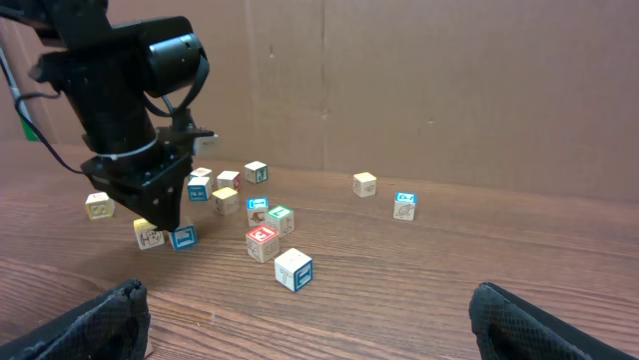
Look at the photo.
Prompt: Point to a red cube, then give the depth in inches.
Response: <262, 240>, 15 in

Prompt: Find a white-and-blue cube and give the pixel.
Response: <292, 269>

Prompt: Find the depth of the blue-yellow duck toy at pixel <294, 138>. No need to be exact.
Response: This photo doesn't show any blue-yellow duck toy.

